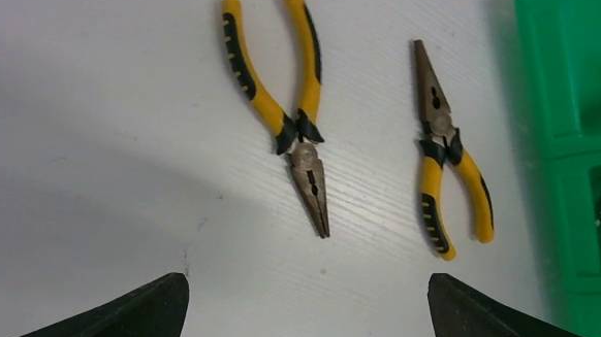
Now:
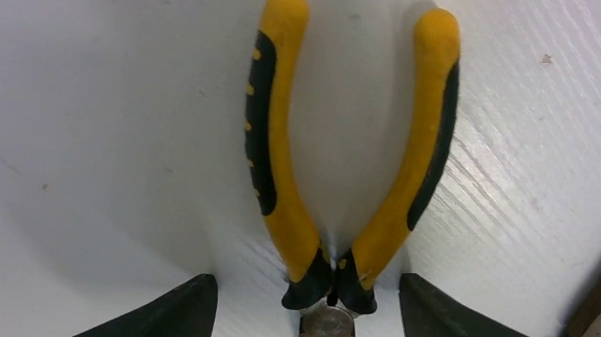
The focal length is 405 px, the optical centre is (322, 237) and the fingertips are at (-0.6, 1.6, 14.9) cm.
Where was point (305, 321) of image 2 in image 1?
[292, 157]
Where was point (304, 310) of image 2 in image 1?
[288, 150]
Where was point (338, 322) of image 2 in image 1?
[308, 151]
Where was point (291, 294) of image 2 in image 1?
[278, 143]
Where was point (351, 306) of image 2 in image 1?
[311, 137]
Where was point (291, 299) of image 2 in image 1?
[279, 146]
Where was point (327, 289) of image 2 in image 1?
[295, 132]
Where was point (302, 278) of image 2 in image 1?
[280, 130]
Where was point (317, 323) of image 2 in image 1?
[299, 156]
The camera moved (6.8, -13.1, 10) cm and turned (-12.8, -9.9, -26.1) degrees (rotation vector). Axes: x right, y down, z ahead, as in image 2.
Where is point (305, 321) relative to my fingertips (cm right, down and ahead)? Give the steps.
Same point in image 1: (292, 157)
Lens distortion: small
Corrected for the turn = (292, 157) rotated by (12.8, 9.9, 26.1) degrees = (424, 69)
Parallax in y = 69 − 321 = -252 px
Pixels from centre = 69 − 237 = -168 px
Depth = (focal length × move down − pixels from centre × move ahead) ÷ parallax = (405 × (-13.1) − (-168) × 10) ÷ (-252) = (-5305.5 − (-1680)) ÷ (-252) = -3625.5 ÷ (-252) = 14.4 cm
Right of the camera = (x − centre x) × depth ÷ focal length = (305 − 322) × 14.4 ÷ 405 = -0.6 cm
Down from the camera = (y − centre y) × depth ÷ focal length = (321 − 237) × 14.4 ÷ 405 = 3.0 cm
From the fingertips = (right, down, depth) − fingertips = (-0.6, 3.0, 14.4) − (-0.6, 1.6, 14.9) = (0.0, 1.4, -0.5) cm
Between the fingers? yes
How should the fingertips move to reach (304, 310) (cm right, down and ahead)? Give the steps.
Same point in image 1: (288, 150)
Lens distortion: small
Corrected for the turn = (288, 150) rotated by (12.8, 9.9, 26.1) degrees = (423, 60)
Parallax in y = 60 − 310 = -250 px
Pixels from centre = 60 − 237 = -177 px
Depth = (focal length × move down − pixels from centre × move ahead) ÷ parallax = (405 × (-13.1) − (-177) × 10) ÷ (-250) = (-5305.5 − (-1770)) ÷ (-250) = -3535.5 ÷ (-250) = 14.1 cm
Right of the camera = (x − centre x) × depth ÷ focal length = (304 − 322) × 14.1 ÷ 405 = -0.6 cm
Down from the camera = (y − centre y) × depth ÷ focal length = (310 − 237) × 14.1 ÷ 405 = 2.5 cm
From the fingertips = (right, down, depth) − fingertips = (-0.6, 2.5, 14.1) − (-0.6, 1.6, 14.9) = (0.0, 0.9, -0.8) cm
Between the fingers? yes
